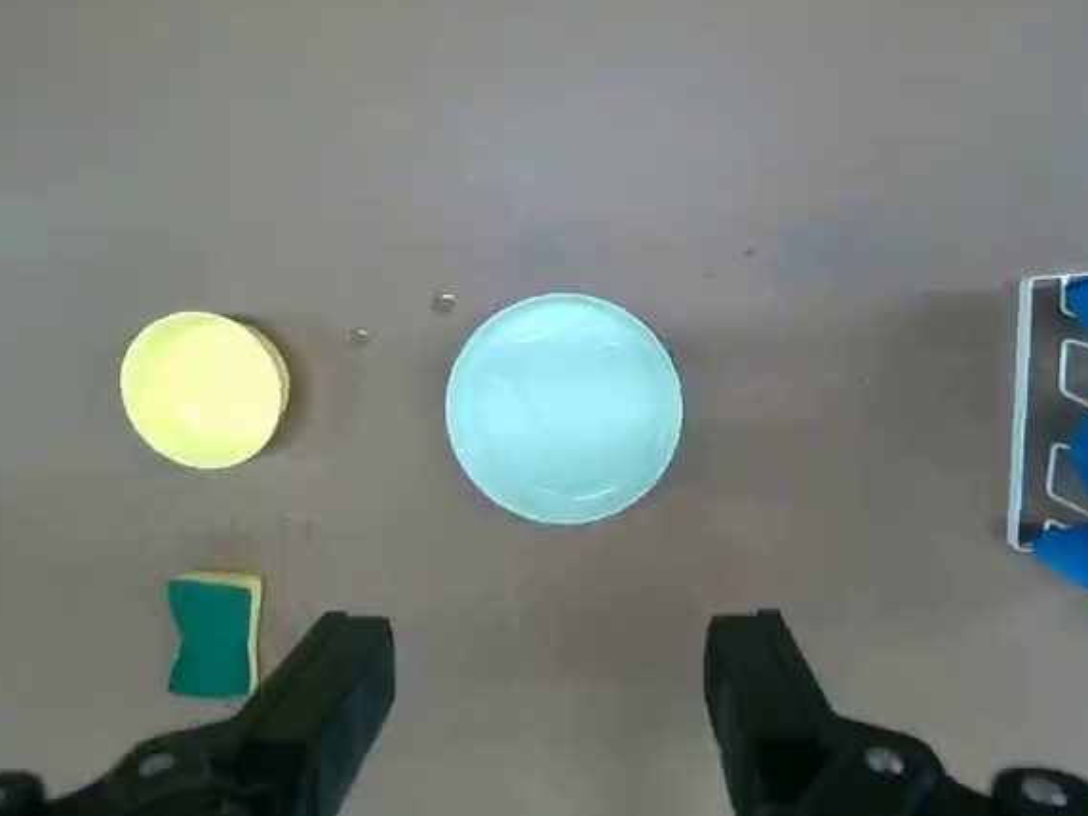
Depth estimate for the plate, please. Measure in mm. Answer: 591mm
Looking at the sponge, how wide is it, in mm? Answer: 67mm
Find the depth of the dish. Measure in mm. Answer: 583mm
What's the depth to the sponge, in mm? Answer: 616mm
